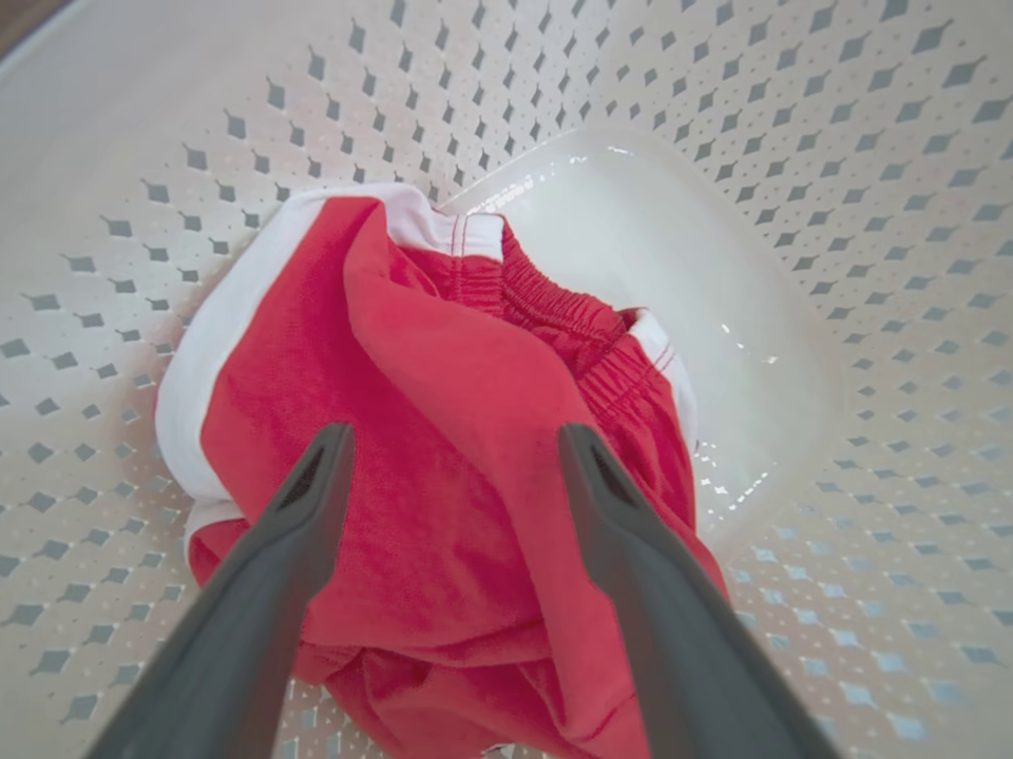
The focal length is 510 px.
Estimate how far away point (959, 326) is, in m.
0.16
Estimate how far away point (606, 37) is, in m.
0.19
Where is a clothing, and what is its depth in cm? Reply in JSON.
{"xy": [386, 323], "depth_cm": 14.4}
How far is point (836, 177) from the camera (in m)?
0.17
